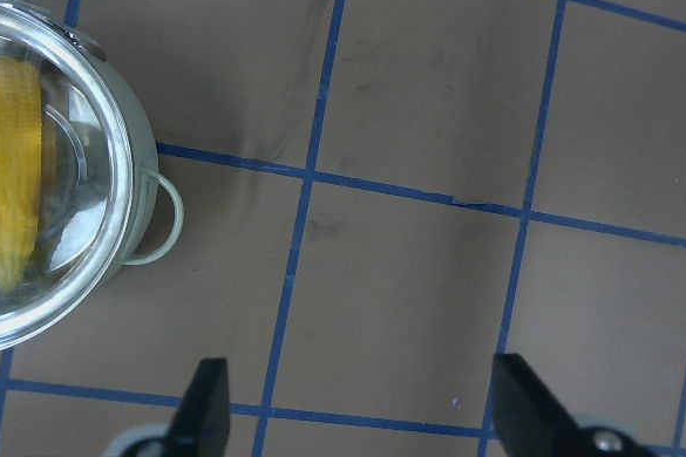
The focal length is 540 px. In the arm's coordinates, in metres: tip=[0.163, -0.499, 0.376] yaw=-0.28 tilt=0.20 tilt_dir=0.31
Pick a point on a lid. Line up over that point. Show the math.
Lid: pixel (36, 157)
Spot straight below the gripper: (267, 243)
Error right in the picture ≈ -0.186 m
Error up in the picture ≈ 0.081 m
Picture right, in the arm's axes = (cos(yaw), sin(yaw)) = (cos(-0.28), sin(-0.28)) = (0.961, -0.276)
Picture up, in the arm's axes = (-sin(yaw), cos(yaw)) = (0.276, 0.961)
Move = error right × picture right + error up × picture up = -0.186 × (0.961, -0.276) + 0.081 × (0.276, 0.961) = (-0.156, 0.129) m
Goal = tip + move = (0.163, -0.499) + (-0.156, 0.129) = (0.007, -0.370) m
Distance to move = √((-0.156)² + 0.129²) = 0.202 m
Already lined up (within 0.02 m)? 0.202 ≥ 0.02, so no
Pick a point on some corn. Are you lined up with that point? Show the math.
Corn: pixel (2, 99)
Spot straight below the gripper: (267, 243)
Error right in the picture ≈ -0.201 m
Error up in the picture ≈ 0.124 m
Picture right, in the arm's axes = (cos(yaw), sin(yaw)) = (cos(-0.28), sin(-0.28)) = (0.961, -0.276)
Picture up, in the arm's axes = (-sin(yaw), cos(yaw)) = (0.276, 0.961)
Move = error right × picture right + error up × picture up = -0.201 × (0.961, -0.276) + 0.124 × (0.276, 0.961) = (-0.159, 0.175) m
Goal = tip + move = (0.163, -0.499) + (-0.159, 0.175) = (0.004, -0.324) m
Distance to move = √((-0.159)² + 0.175²) = 0.236 m
Lined up (within 0.02 m)? 0.236 ≥ 0.02, so no
